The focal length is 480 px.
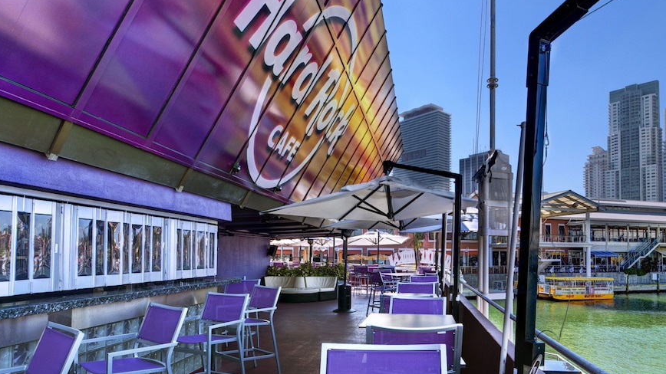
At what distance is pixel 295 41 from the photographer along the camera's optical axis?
8.27 m

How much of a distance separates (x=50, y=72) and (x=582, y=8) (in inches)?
163

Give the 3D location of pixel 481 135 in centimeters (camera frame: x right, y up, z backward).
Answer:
(509, 178, -1625)

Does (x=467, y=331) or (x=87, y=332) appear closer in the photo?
(x=87, y=332)

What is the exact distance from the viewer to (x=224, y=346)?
731 cm

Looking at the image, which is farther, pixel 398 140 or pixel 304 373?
pixel 398 140

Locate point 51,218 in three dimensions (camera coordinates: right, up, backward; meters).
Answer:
(-2.43, -0.27, -4.26)

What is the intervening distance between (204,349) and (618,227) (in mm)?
56465

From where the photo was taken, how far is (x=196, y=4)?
5.50 metres

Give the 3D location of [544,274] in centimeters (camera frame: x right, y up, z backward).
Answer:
(1948, -809, -4361)

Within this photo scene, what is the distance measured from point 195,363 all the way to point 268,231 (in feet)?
35.3

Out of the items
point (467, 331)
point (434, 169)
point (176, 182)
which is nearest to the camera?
point (467, 331)

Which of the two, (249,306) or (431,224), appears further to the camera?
(431,224)

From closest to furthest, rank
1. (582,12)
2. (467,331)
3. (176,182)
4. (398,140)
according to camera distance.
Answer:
(582,12)
(467,331)
(176,182)
(398,140)

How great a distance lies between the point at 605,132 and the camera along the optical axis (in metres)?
14.3

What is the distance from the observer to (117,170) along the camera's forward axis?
5.38m

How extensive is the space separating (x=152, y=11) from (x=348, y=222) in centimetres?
778

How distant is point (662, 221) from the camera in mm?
49082

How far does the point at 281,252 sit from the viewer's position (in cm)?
4959

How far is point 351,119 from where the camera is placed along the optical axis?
1382 centimetres

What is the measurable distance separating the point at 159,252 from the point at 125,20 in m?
2.75

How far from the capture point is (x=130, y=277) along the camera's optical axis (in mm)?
5322

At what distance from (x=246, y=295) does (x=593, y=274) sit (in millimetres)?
48299
